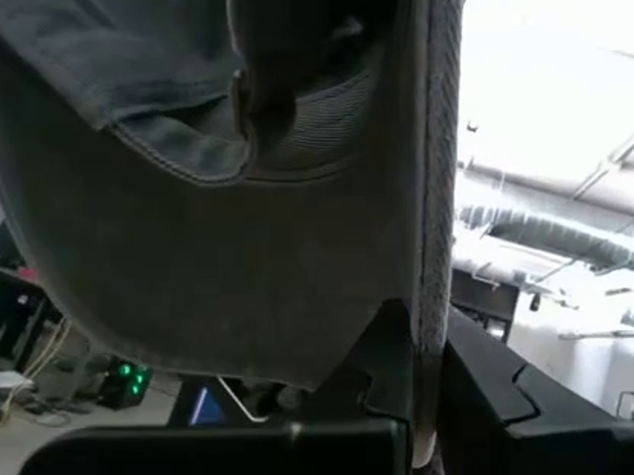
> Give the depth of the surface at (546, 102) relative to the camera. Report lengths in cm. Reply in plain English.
It's about 323 centimetres away.
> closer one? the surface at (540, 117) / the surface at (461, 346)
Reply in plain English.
The closer one is the surface at (461, 346).
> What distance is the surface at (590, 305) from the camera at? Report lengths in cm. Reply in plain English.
The camera is 455 centimetres from the surface at (590, 305).
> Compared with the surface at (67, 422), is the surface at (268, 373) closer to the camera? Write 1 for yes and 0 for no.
1
